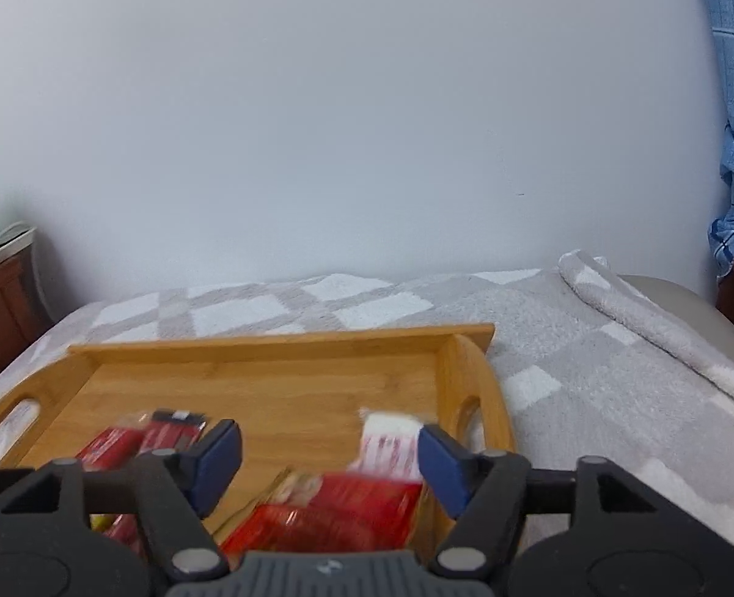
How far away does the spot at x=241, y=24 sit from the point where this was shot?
43.2 centimeters
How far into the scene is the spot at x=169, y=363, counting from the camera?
35.2 centimeters
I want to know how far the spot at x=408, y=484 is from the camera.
18.5 centimeters
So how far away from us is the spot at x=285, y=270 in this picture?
57.1 centimeters
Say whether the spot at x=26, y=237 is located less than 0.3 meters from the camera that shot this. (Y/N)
N
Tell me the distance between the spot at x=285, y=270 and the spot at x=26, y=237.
41.9 centimeters
